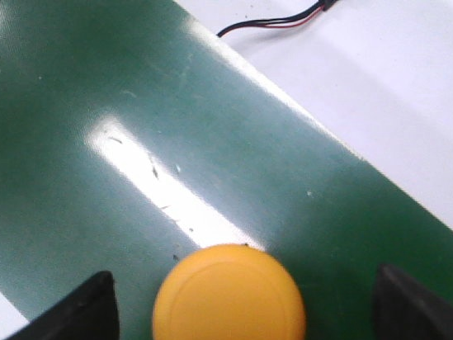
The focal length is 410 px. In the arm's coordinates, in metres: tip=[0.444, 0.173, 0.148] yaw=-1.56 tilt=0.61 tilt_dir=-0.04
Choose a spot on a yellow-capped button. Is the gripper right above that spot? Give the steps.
Yellow-capped button: pixel (229, 317)
Going straight down, the gripper lands at: (252, 300)
Error right in the image: about -0.006 m
Error up in the image: about -0.004 m
Image right, in the arm's axes = (cos(yaw), sin(yaw)) = (cos(-1.56), sin(-1.56)) = (0.011, -1.000)
Image up, in the arm's axes = (-sin(yaw), cos(yaw)) = (1.000, 0.011)
Move = error right * image right + error up * image up = -0.006 * (0.011, -1.000) + (-0.004) * (1.000, 0.011) = (-0.004, 0.006) m
Target = tip + move = (0.444, 0.173) + (-0.004, 0.006) = (0.440, 0.179) m
Distance to move = sqrt((-0.004)^2 + 0.006^2) = 0.007 m
Lined up (within 0.02 m)? 0.007 < 0.02, so yes
